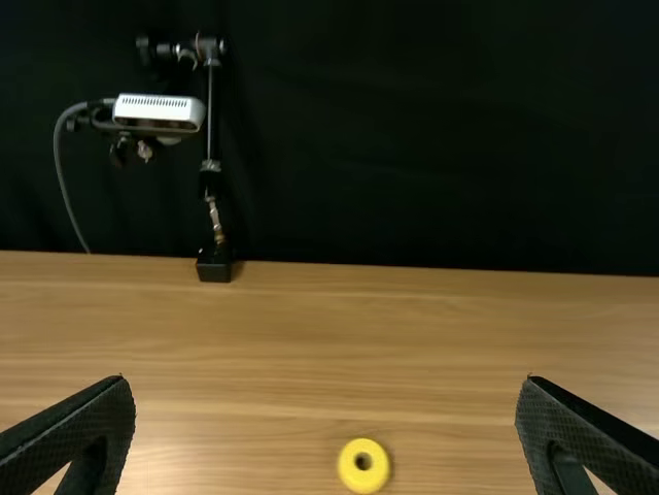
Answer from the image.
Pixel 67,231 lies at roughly 77.1 cm from the camera.
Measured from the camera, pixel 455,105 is 55.6 cm away.
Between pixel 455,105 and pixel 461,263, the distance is 28.8 cm.
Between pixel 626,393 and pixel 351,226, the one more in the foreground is pixel 626,393.
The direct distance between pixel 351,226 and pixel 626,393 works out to 43.7 cm.
